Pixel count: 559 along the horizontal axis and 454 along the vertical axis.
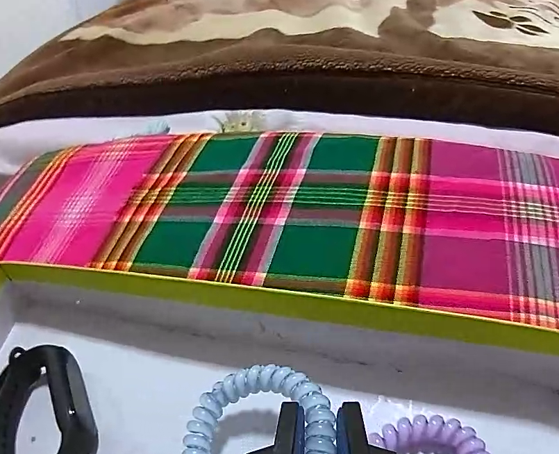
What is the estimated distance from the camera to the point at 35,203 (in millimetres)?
290

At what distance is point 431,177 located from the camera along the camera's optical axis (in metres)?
0.213

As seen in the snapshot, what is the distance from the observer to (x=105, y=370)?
0.167 m

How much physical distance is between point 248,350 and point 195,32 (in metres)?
0.629

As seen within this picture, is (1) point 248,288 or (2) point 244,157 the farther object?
(2) point 244,157

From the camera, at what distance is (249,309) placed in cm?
14.7

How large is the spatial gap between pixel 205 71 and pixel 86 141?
0.155 metres

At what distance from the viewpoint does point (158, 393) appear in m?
0.153

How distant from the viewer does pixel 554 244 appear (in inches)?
6.57

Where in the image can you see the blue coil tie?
(249,398)

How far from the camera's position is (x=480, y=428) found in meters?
0.118

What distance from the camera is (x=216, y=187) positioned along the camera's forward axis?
0.243 meters

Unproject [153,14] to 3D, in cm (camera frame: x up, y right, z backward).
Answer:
(42.1, -24.6, -73.7)

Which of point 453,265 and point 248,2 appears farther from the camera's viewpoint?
point 248,2

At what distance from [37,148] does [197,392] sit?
45.1 centimetres

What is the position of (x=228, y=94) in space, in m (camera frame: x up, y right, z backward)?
(0.131, -0.050, -0.404)

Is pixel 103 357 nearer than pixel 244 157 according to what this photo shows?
Yes

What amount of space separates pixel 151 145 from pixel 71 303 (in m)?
0.144
